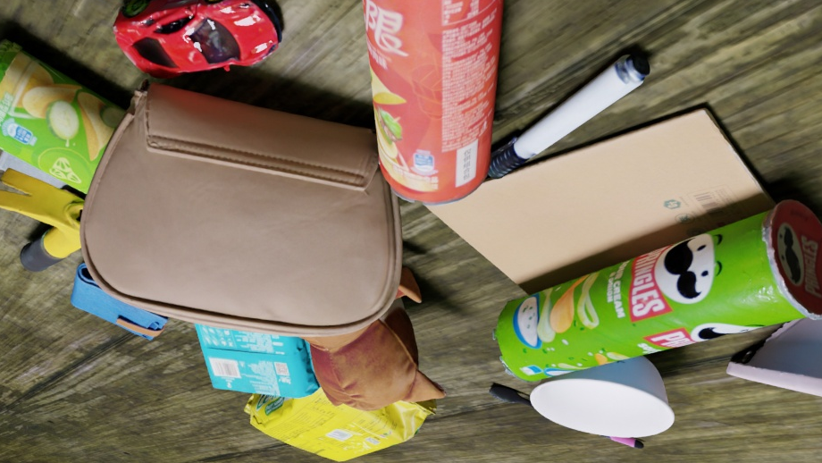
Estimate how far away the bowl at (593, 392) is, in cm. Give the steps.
Edge pixels: (536, 411), (663, 382)
True span across the line of sight ≈ 11.3 cm
Span in pixels = √((663 − 536)² + (411 − 382)²) = 130 px
Focal length ≈ 820 px
Distance = focal length × true span ÷ span in pixels = 820 × 11.3 ÷ 130 = 71.3 cm
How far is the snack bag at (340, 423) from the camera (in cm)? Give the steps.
Edge pixels: (244, 407), (421, 427)
True span across the line of sight ≈ 21.2 cm
Span in pixels = √((421 − 244)² + (427 − 407)²) = 178 px
Distance = focal length × true span ÷ span in pixels = 820 × 21.2 ÷ 178 = 97.7 cm
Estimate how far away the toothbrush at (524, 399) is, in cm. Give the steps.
Edge pixels: (489, 388), (644, 444)
True span across the line of sight ≈ 17.8 cm
Span in pixels = √((644 − 489)² + (444 − 388)²) = 165 px
Distance = focal length × true span ÷ span in pixels = 820 × 17.8 ÷ 165 = 88.5 cm
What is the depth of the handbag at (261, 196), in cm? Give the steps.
Edge pixels: (82, 212), (399, 212)
True span across the line of sight ≈ 21.0 cm
Span in pixels = 399 − 82 = 317 px
Distance = focal length × true span ÷ span in pixels = 820 × 21.0 ÷ 317 = 54.3 cm
